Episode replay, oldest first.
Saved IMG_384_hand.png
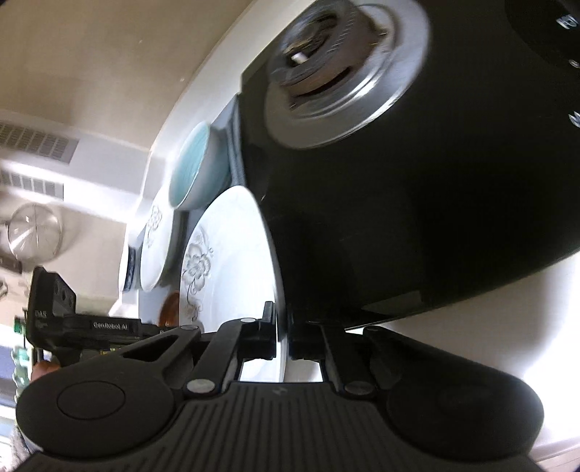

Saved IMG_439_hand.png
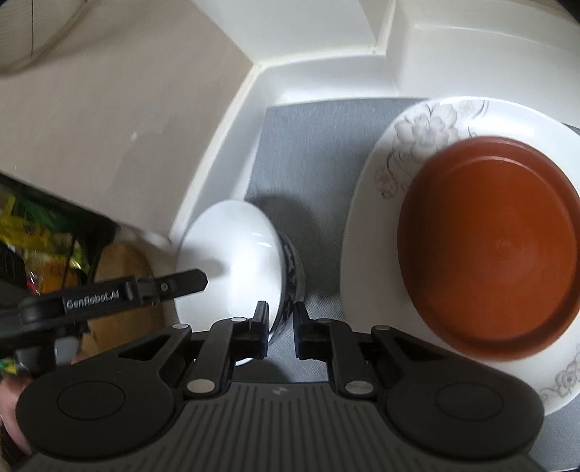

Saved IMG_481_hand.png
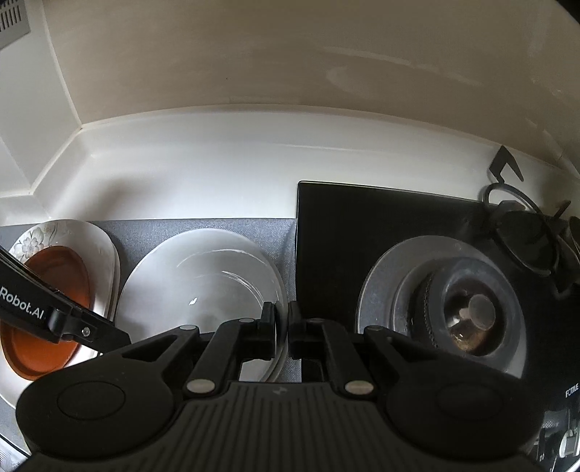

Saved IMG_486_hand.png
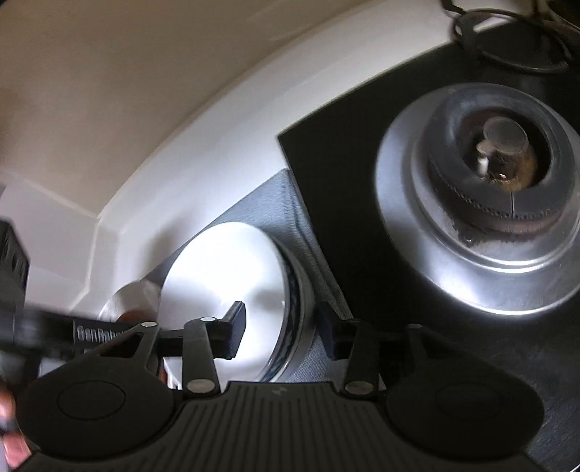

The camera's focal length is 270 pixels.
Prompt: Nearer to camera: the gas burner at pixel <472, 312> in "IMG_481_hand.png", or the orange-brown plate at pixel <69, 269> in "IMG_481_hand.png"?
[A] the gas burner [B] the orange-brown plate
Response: [A]

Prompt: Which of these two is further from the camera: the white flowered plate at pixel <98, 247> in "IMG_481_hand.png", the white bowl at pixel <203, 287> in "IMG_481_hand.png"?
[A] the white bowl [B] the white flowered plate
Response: [B]

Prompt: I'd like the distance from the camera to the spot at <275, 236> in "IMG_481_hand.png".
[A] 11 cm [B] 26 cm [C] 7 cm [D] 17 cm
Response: [B]

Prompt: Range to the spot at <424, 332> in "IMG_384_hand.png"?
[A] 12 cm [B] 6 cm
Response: [A]

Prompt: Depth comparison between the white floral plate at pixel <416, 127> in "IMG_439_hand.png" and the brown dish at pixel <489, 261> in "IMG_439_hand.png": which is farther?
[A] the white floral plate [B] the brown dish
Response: [A]

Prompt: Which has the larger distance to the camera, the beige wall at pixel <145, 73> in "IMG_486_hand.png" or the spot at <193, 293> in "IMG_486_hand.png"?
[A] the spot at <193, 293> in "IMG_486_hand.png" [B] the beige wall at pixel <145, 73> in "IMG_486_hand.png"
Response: [B]

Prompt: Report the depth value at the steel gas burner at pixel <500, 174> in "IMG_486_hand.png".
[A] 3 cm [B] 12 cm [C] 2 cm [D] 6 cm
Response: [B]

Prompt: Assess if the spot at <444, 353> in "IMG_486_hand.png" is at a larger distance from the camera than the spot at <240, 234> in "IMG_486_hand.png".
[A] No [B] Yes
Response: [A]

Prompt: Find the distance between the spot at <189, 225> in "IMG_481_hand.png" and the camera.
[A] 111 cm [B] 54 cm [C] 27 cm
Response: [C]

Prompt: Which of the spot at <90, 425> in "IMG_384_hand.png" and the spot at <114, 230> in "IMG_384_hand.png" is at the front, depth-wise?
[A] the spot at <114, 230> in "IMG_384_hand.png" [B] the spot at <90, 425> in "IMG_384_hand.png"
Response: [B]

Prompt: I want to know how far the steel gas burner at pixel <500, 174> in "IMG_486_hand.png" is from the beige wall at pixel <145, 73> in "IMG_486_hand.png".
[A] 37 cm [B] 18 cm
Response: [A]

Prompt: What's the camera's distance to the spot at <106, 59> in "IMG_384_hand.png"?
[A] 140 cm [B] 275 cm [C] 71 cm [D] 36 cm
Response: [D]

